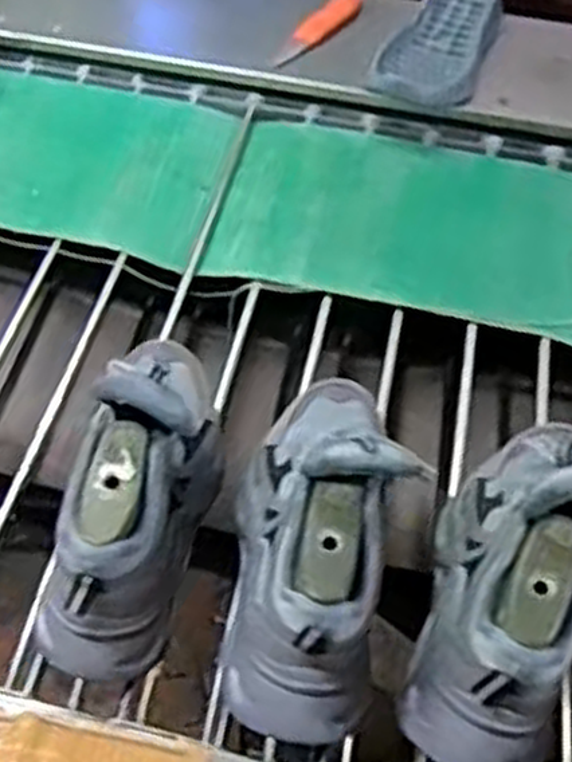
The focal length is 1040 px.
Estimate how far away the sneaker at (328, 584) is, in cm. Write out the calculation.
Opposite edges: (363, 387), (252, 731)
Real span parallel to the image plane ≈ 25.9 cm
Apparent span = √((363 - 252)² + (731 - 387)²) = 361 px
Depth = focal length × real span / apparent span = 1040 × 25.9 / 361 = 74.6 cm
